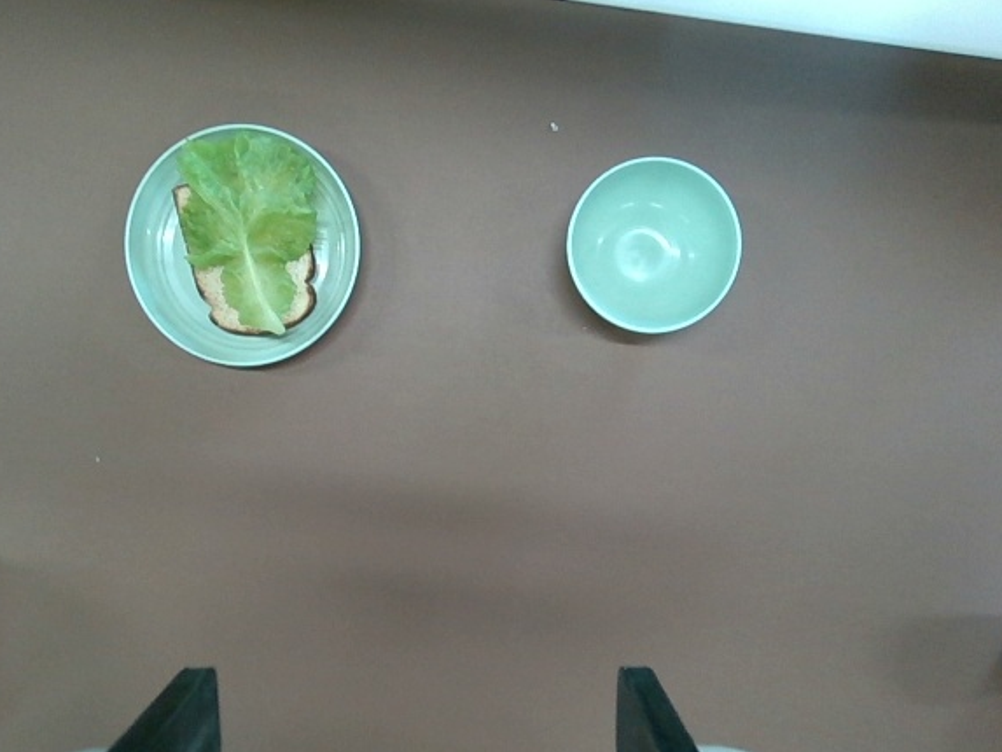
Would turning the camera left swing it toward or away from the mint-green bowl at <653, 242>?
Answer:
away from
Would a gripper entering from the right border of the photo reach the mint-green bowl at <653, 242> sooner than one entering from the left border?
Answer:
yes
